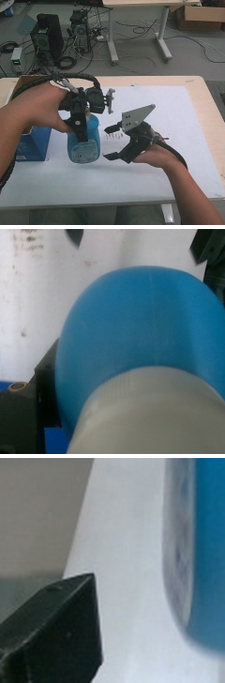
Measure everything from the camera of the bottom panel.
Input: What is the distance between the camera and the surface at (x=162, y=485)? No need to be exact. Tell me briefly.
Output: That's 37 centimetres.
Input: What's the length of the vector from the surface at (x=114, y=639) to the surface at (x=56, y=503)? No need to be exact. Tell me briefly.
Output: Roughly 118 centimetres.
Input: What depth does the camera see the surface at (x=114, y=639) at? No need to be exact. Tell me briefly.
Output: About 27 centimetres.
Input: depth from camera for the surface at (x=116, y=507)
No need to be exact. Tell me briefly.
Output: Approximately 36 centimetres.
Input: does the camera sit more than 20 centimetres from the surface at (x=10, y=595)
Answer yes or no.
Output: yes
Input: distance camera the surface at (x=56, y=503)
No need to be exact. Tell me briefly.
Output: Around 141 centimetres.
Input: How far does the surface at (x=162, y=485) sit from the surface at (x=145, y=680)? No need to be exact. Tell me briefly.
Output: That's roughly 18 centimetres.
